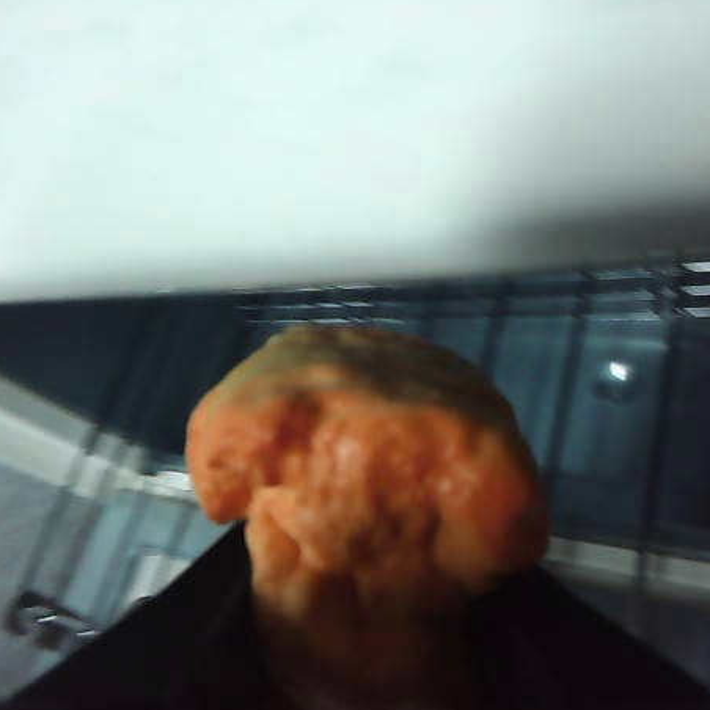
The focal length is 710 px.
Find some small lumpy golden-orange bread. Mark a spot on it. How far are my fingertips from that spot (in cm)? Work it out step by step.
Where the fingertips would meet: at (364, 511), depth ≈ 12.3 cm
Small lumpy golden-orange bread: at (371, 457), depth ≈ 8.1 cm
Forward = object depth - fingertip depth = 8.1 - 12.3 = -4.2 cm
Right of the fingertips ≈ 0.1 cm
Down from the fingertips ≈ -1.6 cm
Straight-line distance = √(forward² + right² + down²) = √((-4.2)² + 0.1² + (-1.6)²) = 4.5 cm
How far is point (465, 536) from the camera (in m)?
0.081
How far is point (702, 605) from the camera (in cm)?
20.1
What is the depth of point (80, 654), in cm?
7.5
